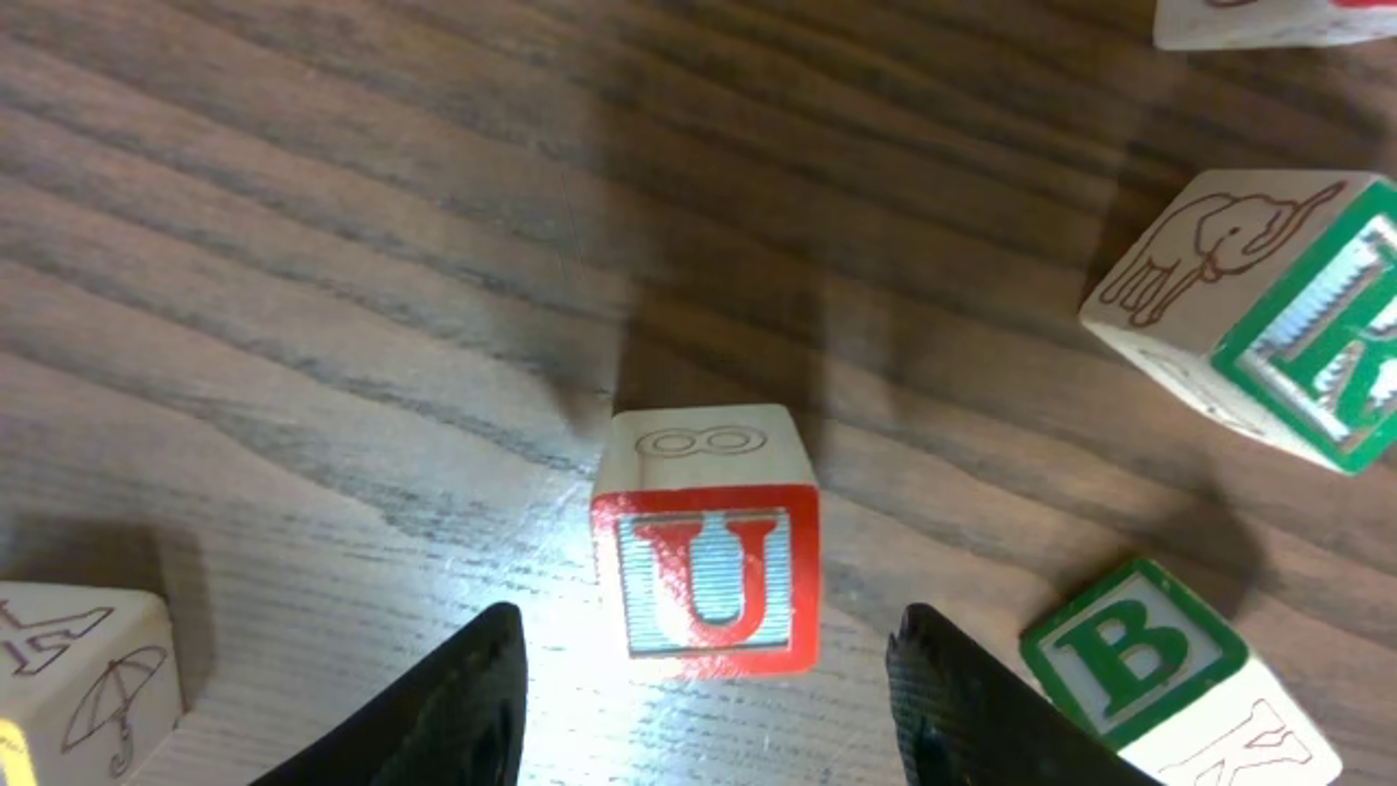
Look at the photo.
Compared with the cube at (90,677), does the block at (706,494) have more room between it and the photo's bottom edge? yes
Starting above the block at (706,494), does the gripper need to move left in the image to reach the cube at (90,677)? yes
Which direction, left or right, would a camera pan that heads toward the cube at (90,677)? left
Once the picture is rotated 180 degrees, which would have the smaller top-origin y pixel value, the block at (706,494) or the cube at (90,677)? the cube
